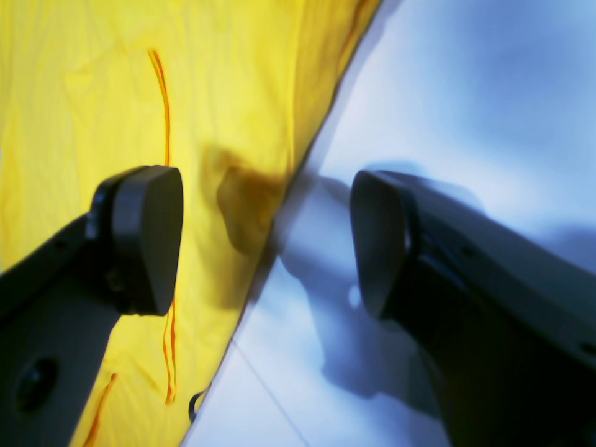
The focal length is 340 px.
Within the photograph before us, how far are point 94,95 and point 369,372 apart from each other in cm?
24.7

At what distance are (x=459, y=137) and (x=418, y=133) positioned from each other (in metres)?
0.012

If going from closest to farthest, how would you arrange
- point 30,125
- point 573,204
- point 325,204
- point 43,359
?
point 43,359 < point 573,204 < point 325,204 < point 30,125

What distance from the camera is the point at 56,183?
0.287 meters

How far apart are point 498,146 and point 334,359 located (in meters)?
0.094

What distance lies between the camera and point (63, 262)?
0.210 ft

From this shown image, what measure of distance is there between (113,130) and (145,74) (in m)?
0.052

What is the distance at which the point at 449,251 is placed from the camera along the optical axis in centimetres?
7.1

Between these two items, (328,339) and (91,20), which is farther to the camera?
(91,20)

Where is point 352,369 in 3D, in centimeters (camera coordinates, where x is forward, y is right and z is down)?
(13.4, 2.1, 5.6)

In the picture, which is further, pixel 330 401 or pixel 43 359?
pixel 330 401

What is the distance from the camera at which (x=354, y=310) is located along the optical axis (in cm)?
13.2

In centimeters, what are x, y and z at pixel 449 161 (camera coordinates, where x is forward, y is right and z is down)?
(10.6, 4.4, -1.9)

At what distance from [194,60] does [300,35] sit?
0.066 metres

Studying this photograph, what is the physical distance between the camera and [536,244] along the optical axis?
95 mm

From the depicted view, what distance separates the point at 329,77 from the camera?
0.124 metres

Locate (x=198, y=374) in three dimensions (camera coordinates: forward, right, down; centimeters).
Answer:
(19.1, -5.8, 8.7)

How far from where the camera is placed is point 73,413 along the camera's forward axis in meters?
0.068

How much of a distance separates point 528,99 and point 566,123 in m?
0.011

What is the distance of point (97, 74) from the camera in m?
0.223

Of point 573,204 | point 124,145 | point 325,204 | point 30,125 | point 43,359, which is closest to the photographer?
point 43,359

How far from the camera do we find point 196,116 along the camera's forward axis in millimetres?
167
